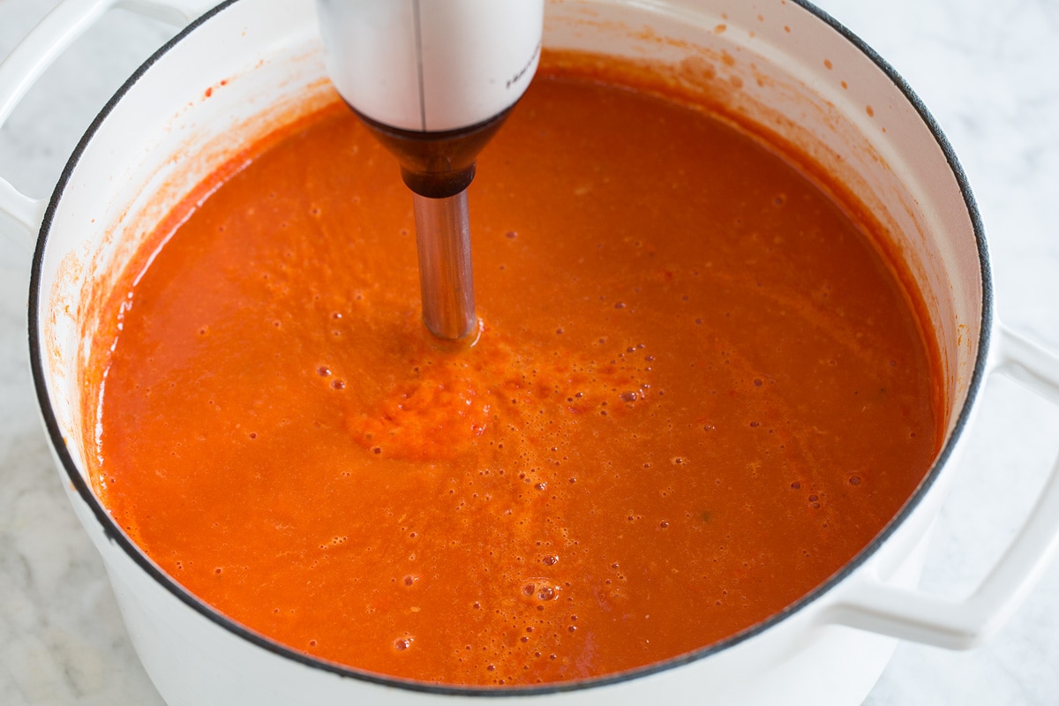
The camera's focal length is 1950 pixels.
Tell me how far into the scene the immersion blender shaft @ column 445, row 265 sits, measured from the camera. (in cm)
61.8 centimeters.
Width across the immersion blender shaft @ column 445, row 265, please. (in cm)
1.6 centimeters.
